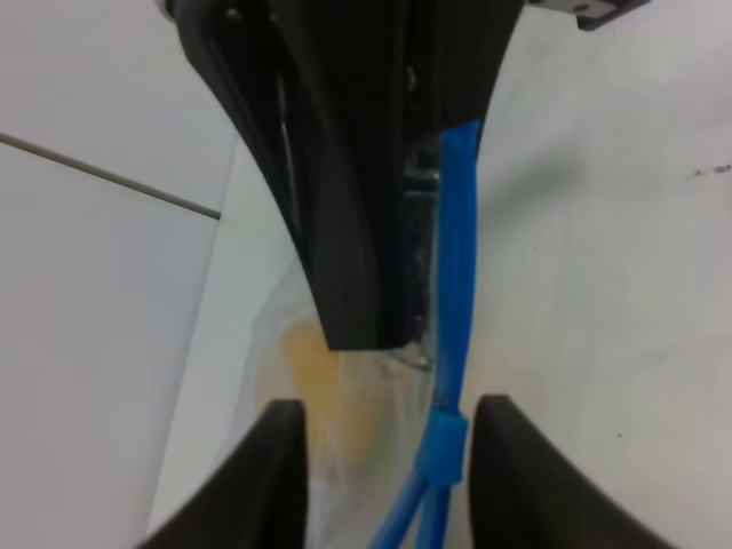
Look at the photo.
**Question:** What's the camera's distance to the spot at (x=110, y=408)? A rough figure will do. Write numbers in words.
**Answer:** Fifty-two centimetres

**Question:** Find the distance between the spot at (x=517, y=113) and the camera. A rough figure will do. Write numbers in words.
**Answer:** Twenty-nine centimetres

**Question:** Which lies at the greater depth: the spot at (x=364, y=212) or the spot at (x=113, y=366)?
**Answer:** The spot at (x=113, y=366)

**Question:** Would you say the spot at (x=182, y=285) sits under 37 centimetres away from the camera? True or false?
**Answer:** False

